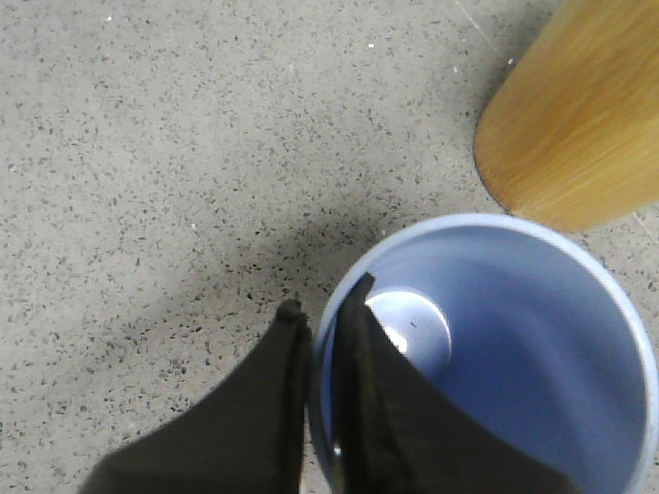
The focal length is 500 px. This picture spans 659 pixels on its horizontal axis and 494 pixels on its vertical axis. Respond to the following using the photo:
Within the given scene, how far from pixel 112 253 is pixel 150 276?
0.068ft

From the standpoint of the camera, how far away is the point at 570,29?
159mm

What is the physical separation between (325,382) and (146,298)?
14.0cm

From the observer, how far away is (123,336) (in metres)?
0.23

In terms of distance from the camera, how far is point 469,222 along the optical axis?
0.12 m

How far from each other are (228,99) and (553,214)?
16.2 centimetres

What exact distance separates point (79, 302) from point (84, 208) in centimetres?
4.4

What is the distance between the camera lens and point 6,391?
0.714 ft

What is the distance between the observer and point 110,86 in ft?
0.83

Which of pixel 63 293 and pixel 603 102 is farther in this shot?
pixel 63 293

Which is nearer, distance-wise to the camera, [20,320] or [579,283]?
[579,283]

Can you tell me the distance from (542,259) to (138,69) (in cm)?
21.5

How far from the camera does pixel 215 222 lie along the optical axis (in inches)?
9.38

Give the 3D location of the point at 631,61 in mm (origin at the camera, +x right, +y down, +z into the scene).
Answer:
(81, -44, 136)

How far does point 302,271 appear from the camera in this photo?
0.23m

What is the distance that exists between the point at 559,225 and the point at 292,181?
0.12 m

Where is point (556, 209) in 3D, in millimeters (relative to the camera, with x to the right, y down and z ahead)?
(96, -6, 215)

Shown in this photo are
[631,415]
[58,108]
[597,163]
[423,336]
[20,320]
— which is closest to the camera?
[631,415]

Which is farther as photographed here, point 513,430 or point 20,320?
point 20,320

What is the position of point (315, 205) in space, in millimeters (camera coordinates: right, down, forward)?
(-7, -9, 241)

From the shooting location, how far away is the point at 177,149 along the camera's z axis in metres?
0.25

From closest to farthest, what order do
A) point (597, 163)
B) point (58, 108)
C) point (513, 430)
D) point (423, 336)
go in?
point (513, 430)
point (597, 163)
point (423, 336)
point (58, 108)

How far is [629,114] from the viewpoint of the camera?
148 mm
